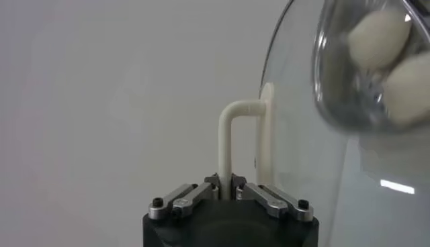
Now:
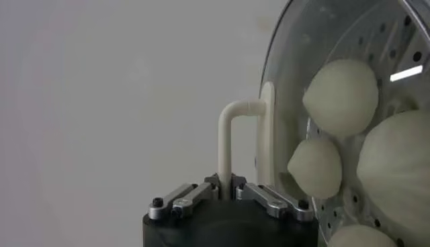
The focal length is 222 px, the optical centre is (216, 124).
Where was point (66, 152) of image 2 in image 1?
[115, 34]
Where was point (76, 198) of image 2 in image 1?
[119, 79]
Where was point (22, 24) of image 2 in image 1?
out of view
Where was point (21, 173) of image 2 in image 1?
[72, 46]
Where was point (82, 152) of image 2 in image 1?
[130, 37]
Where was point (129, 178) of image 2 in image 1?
[170, 70]
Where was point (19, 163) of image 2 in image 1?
[71, 37]
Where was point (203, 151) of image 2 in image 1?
[244, 59]
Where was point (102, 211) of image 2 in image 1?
[141, 95]
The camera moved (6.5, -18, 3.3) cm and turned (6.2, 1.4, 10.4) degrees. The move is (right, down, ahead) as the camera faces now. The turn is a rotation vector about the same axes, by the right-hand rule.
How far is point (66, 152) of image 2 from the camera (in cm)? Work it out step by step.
In image 1: (115, 34)
Lens distortion: small
With the camera's turn undone = (115, 34) rotated by (-6.2, -1.4, -10.4) degrees = (100, 79)
Disparity in y = 79 - 152 = -73 px
Pixels from centre = 79 - 124 = -45 px
Depth = (focal length * move down - pixels from centre * move ahead) / disparity = (222 * (-18) - (-45) * 3.3) / (-73) = (-3996 - (-148.5)) / (-73) = -3847.5 / (-73) = 52.7 cm
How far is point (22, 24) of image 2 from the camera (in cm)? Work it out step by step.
In image 1: out of view, so can't triangulate
Estimated depth ≈ 56.2 cm
